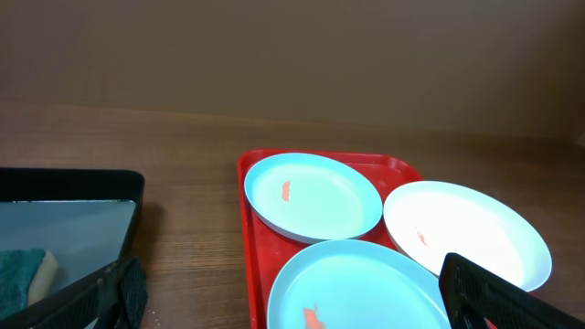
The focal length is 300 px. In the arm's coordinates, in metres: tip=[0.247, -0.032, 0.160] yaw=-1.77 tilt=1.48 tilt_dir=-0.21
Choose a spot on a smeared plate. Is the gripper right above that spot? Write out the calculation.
Smeared plate: at (315, 201)
Spot straight below the gripper: below the image
Gap right in the image ≈ 0.061 m
Gap up in the image ≈ 0.260 m
Image right, in the arm's axes = (cos(yaw), sin(yaw)) = (cos(-1.77), sin(-1.77)) = (-0.198, -0.980)
Image up, in the arm's axes = (-sin(yaw), cos(yaw)) = (0.980, -0.198)
Move = gap right × image right + gap up × image up = 0.061 × (-0.198, -0.980) + 0.260 × (0.980, -0.198) = (0.243, -0.111) m
New position = tip + move = (0.247, -0.032) + (0.243, -0.111) = (0.490, -0.143) m
Length of the move = √(0.243² + (-0.111)²) = 0.267 m
Lined up (within 0.02 m)? 0.267 ≥ 0.02, so no
